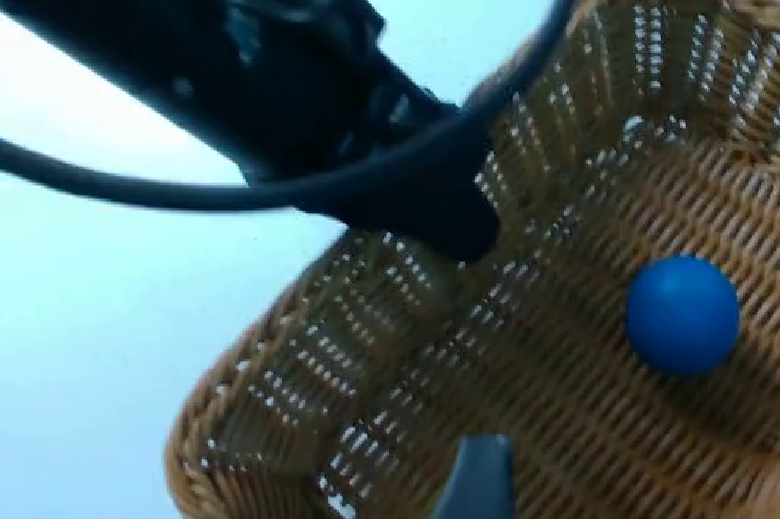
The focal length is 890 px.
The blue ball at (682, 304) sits 0.333m from the camera.
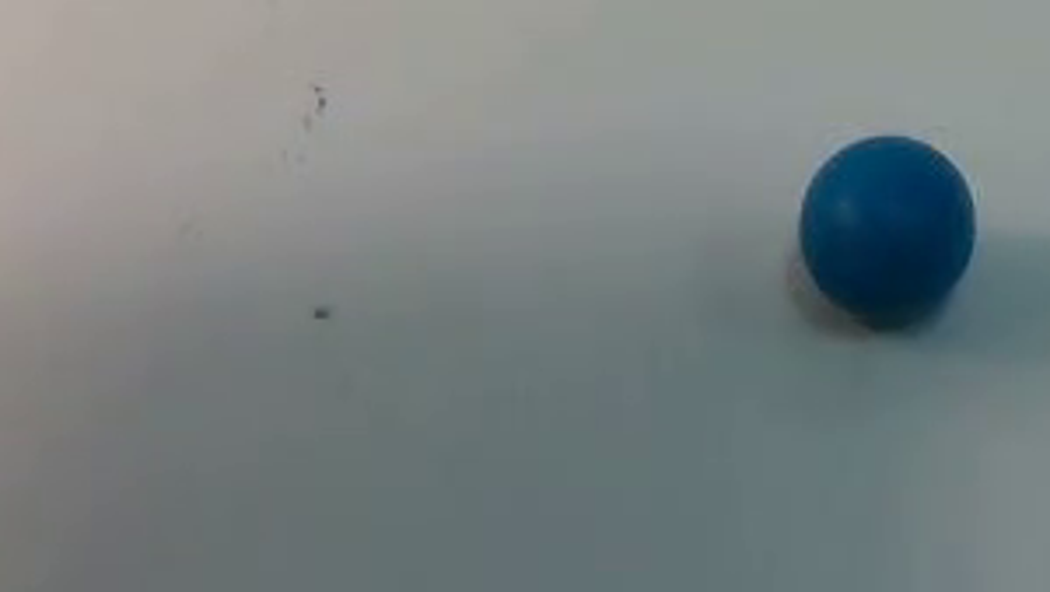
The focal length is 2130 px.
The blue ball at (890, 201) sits 0.476m from the camera.
